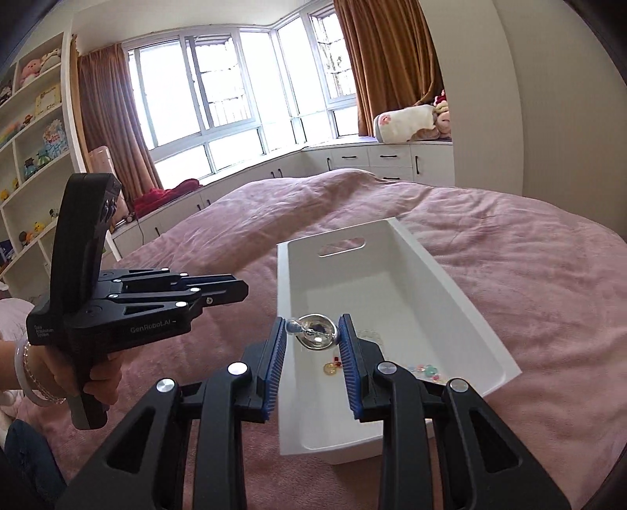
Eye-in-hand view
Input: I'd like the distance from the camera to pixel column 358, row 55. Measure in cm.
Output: The camera is 153.8cm from pixel column 358, row 55.
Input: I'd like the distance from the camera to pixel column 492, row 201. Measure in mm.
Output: Roughly 513mm from the viewpoint.
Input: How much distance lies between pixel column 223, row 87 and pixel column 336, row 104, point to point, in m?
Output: My estimate is 1.249m.
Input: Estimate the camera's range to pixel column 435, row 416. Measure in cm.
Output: The camera is 5.8cm from pixel column 435, row 416.
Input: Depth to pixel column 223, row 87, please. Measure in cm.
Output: It's about 198.2cm away.
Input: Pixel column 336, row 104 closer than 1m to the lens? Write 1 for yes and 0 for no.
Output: 0
